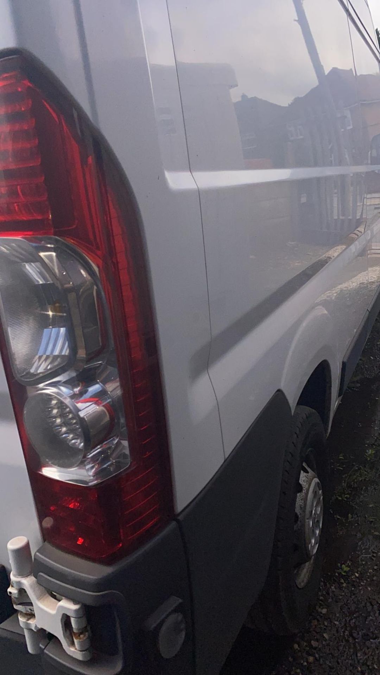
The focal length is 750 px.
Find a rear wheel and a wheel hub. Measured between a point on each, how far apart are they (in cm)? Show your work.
Rear wheel: at (297, 531), depth ~ 224.0 cm
Wheel hub: at (308, 523), depth ~ 227.7 cm
Gap in the image plane ~ 4.1 cm
Depth gap = 227.7 - 224.0 = 3.7 cm
Straight-line distance = sqrt(gap in the image plane**2 + depth gap**2) = sqrt(4.1**2 + 3.7**2) = 5.5 cm
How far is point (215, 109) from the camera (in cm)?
163.5
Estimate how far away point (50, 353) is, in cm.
141.4
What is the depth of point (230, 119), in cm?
169.7
